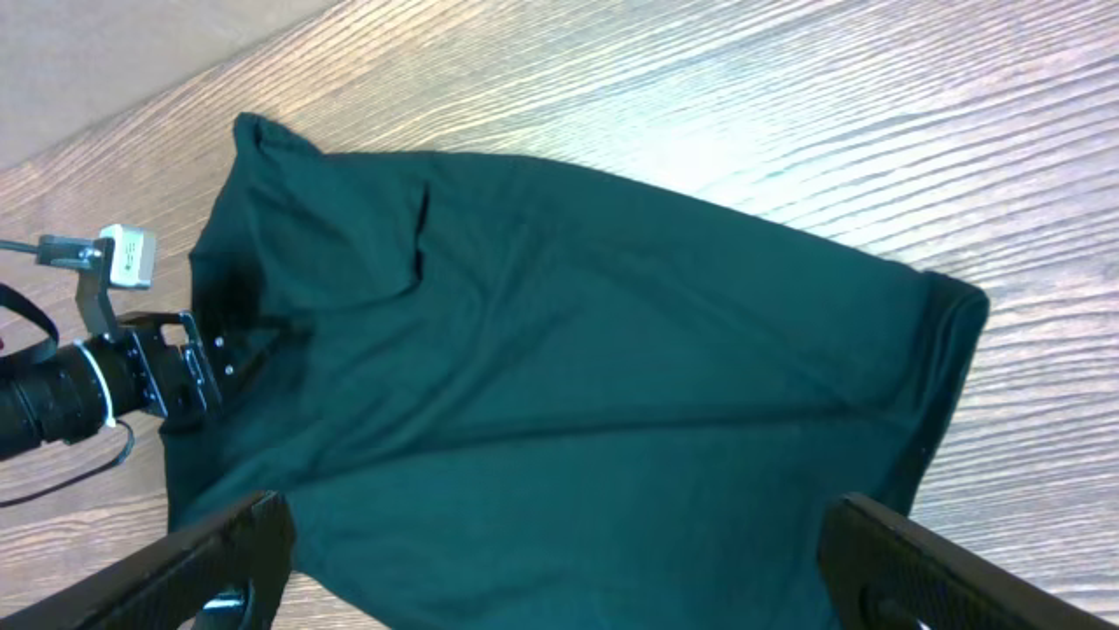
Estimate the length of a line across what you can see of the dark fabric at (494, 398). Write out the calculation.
Physical span ≈ 47.6 cm
Endpoints: (251, 338), (909, 503)
Span in pixels = √((909 − 251)² + (503 − 338)²) = 678 px
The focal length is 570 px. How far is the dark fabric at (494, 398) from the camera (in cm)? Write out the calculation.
Depth = focal length × physical span ÷ span in pixels = 570 × 47.6 ÷ 678 = 40.0 cm
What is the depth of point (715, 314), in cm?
38.0
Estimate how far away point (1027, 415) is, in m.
0.32
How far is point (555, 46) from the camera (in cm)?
42.9
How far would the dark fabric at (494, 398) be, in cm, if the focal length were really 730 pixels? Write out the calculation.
Depth = focal length × physical span ÷ span in pixels = 730 × 47.6 ÷ 678 = 51.3 cm
